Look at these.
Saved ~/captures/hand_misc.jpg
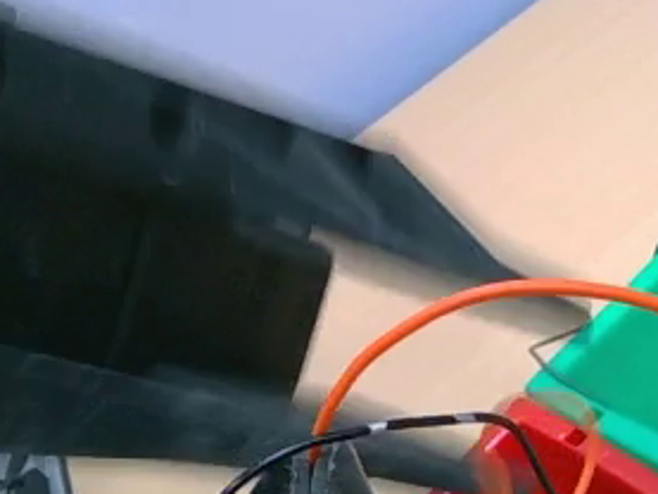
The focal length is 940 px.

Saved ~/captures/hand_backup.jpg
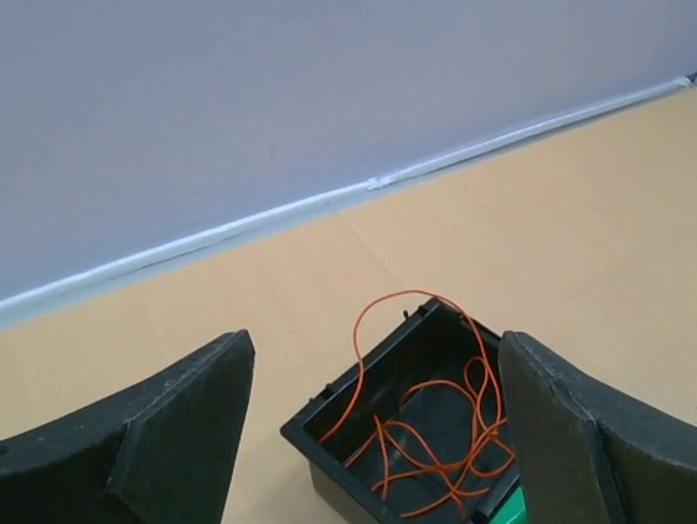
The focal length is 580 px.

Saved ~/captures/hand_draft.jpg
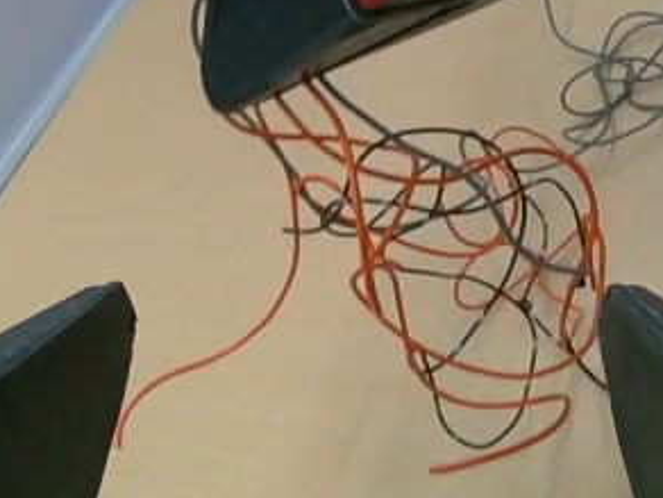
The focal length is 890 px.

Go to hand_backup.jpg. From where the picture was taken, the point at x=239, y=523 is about 362 mm away.
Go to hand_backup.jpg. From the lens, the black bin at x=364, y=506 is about 297 mm away.
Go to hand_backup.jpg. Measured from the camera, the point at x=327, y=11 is 496 mm away.
